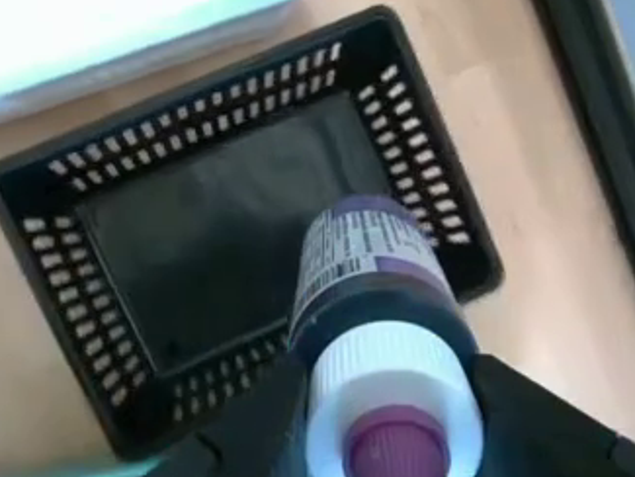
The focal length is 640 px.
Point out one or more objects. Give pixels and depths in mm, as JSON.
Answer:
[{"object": "black slotted tray", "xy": [237, 221], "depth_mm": 274}, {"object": "small dark bottle", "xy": [370, 303], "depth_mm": 104}]

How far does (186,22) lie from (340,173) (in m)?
0.09

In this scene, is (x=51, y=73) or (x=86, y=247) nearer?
(x=51, y=73)

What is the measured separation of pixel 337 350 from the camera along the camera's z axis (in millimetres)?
96

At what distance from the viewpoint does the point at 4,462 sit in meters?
0.26

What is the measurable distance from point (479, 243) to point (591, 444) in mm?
169

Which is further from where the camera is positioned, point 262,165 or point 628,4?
point 628,4

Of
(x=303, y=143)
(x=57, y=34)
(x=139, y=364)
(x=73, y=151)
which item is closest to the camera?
(x=57, y=34)

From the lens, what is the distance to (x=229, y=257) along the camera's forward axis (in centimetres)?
27.3

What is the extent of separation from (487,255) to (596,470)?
175 millimetres

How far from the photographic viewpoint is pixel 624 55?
11.21 inches

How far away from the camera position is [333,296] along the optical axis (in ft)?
0.35

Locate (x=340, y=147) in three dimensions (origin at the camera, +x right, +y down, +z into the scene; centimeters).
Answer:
(1.0, -3.9, 28.0)

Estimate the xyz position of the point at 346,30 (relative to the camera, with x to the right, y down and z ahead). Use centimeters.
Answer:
(1.1, -7.4, 23.2)

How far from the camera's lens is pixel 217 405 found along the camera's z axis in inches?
9.04

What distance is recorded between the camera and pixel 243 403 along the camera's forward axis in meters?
0.08

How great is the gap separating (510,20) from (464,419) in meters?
0.25

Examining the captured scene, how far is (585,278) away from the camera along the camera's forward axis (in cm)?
29.6
